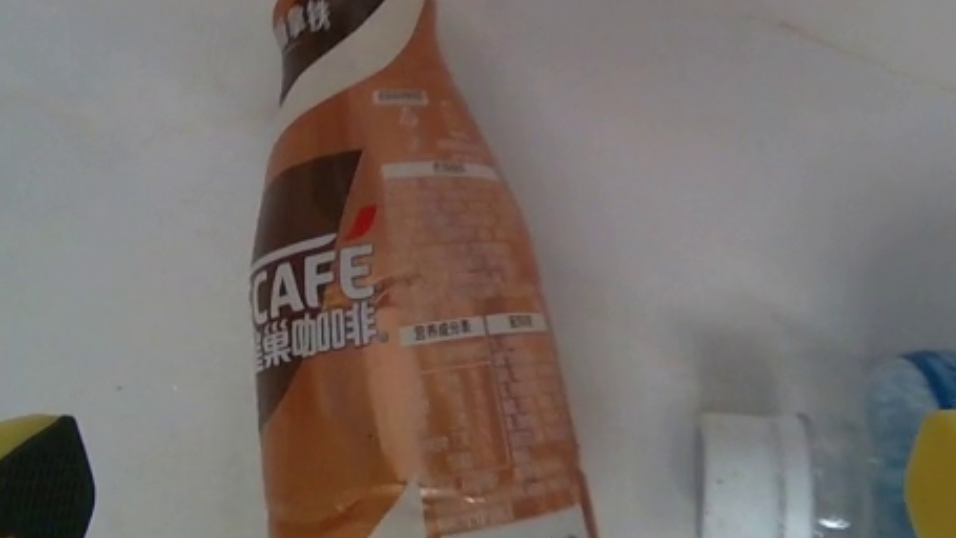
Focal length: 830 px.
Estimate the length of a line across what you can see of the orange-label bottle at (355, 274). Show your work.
True size ≈ 5.3 cm
Endpoints: (252, 287), (531, 253)
Apparent size = √((531 − 252)² + (287 − 253)²) = 281 px
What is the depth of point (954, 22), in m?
0.227
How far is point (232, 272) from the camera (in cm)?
19.5
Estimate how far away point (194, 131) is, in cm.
20.2
